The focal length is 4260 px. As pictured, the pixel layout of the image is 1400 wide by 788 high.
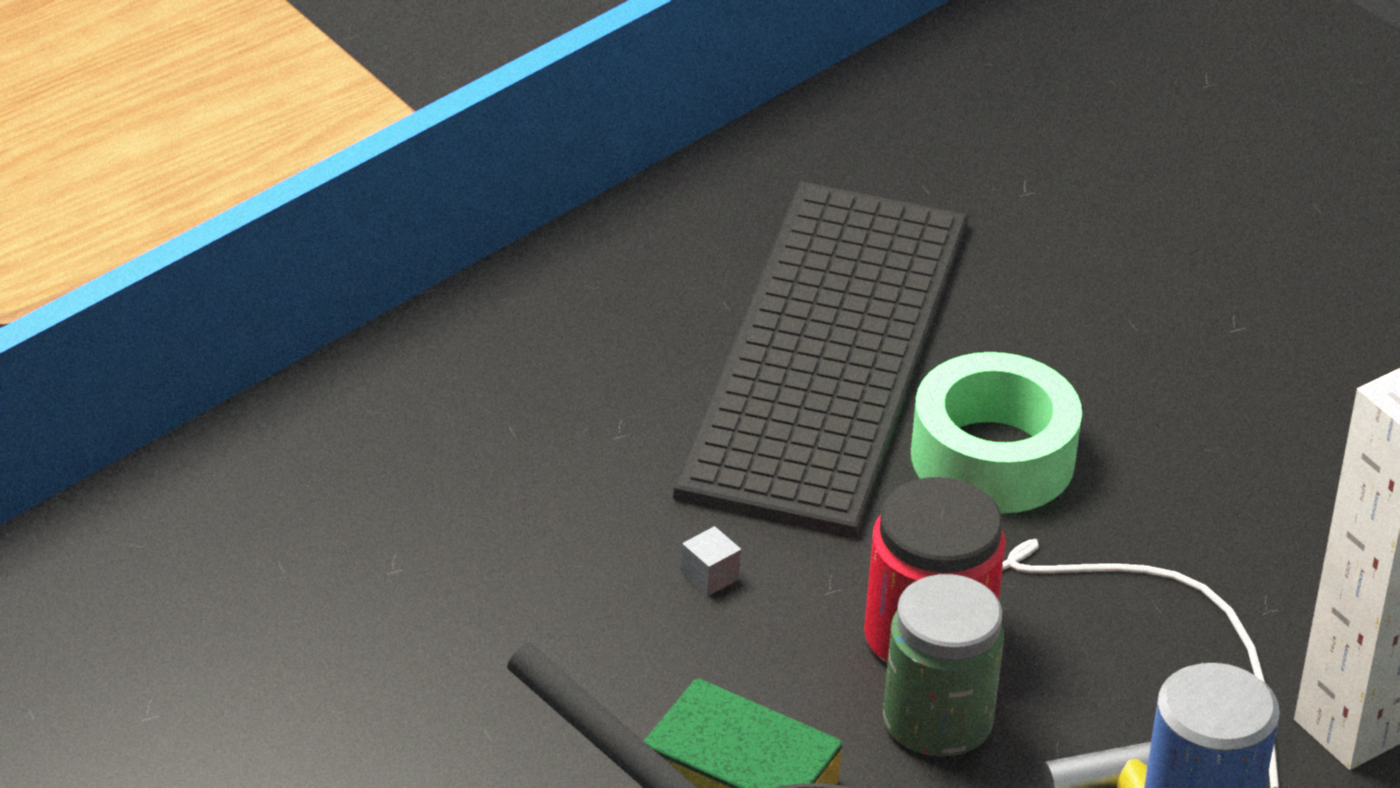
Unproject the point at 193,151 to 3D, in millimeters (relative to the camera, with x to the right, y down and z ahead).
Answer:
(-409, -196, 3440)

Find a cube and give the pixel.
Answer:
(710, 561)

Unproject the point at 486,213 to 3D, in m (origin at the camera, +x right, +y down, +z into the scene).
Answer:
(-0.156, -0.132, 3.106)

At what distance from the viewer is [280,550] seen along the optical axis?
288.7 cm

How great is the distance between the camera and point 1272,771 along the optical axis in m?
2.763

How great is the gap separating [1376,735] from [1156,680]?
0.153 m

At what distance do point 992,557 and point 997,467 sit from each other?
156mm

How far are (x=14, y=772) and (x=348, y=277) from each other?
0.485 m

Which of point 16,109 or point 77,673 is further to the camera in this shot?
point 16,109

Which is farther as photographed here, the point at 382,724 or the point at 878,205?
the point at 878,205

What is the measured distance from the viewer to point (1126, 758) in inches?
107.73

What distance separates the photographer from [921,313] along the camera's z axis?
10.114 feet

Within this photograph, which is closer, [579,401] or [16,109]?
[579,401]

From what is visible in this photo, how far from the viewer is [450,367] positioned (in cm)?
303.7

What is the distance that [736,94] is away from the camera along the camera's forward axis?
10.681 feet

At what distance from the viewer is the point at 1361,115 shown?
3308 mm

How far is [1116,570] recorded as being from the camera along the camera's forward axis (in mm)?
2904

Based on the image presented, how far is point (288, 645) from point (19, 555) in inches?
7.97
